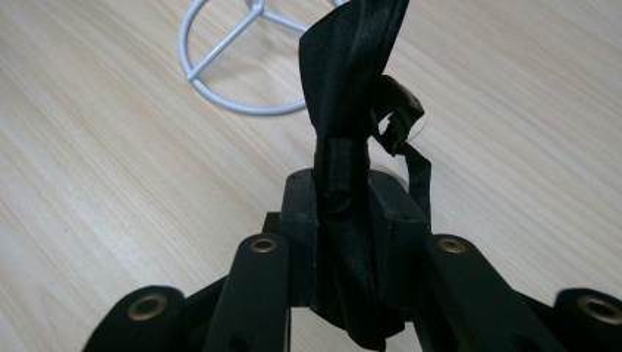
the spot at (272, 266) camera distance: 0.065m
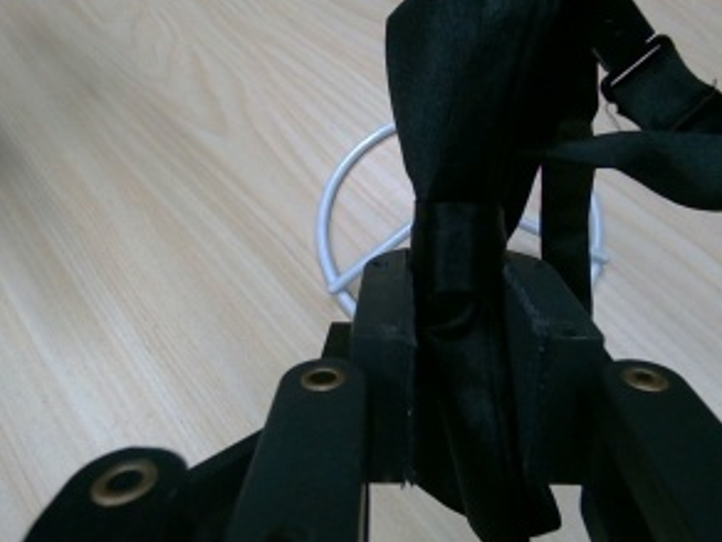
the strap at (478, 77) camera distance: 0.083m
